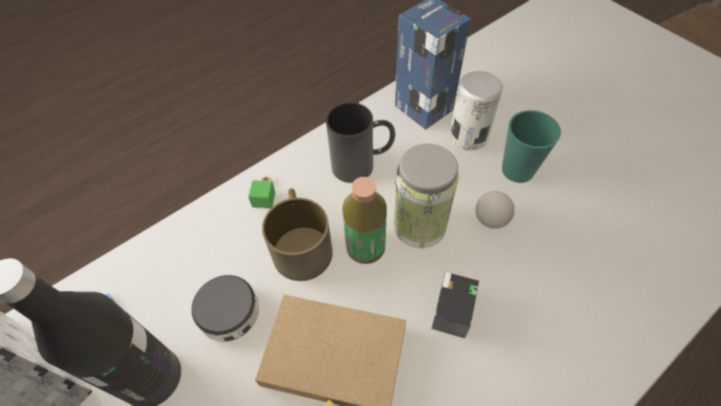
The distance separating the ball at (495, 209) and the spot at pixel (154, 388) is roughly 497 mm.
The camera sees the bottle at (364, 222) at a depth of 613 mm.
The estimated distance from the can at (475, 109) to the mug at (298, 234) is 329 mm.
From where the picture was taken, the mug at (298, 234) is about 729 mm away.
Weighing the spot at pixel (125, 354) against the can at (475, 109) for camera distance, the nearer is the spot at pixel (125, 354).
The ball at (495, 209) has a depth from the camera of 689 mm.
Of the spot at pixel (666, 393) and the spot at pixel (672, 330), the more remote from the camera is the spot at pixel (666, 393).
